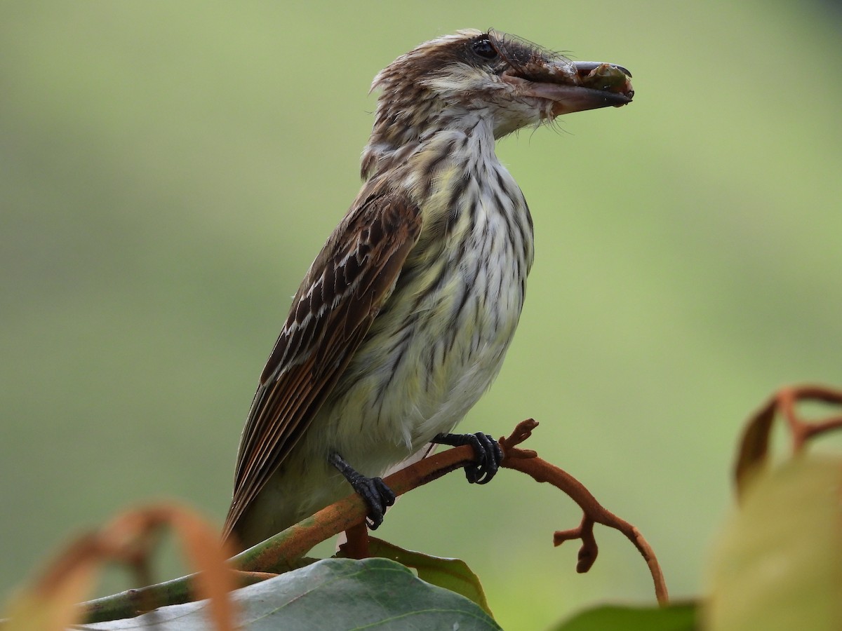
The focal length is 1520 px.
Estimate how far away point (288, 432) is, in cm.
30.9
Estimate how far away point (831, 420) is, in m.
0.147
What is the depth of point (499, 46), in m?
0.347
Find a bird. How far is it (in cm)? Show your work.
Location: (408, 282)
Opposite edges: (248, 547), (525, 42)
Apparent span = √((525 - 248)² + (547 - 42)²) = 576 px
Real span ≈ 12.0 cm
Depth = focal length × real span / apparent span = 1520 × 12.0 / 576 = 31.7 cm
